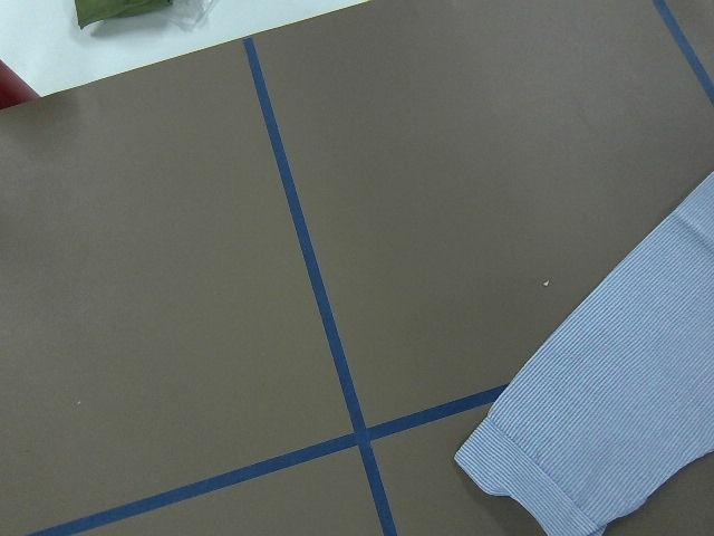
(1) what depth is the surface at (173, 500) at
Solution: The distance from the camera to the surface at (173, 500) is 410 mm.
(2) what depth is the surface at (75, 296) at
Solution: The distance from the camera to the surface at (75, 296) is 458 mm.
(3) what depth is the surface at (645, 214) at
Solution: The distance from the camera to the surface at (645, 214) is 452 mm.
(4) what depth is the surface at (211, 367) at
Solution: The distance from the camera to the surface at (211, 367) is 436 mm.
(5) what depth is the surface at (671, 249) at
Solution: The distance from the camera to the surface at (671, 249) is 442 mm.
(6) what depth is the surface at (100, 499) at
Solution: The distance from the camera to the surface at (100, 499) is 412 mm.
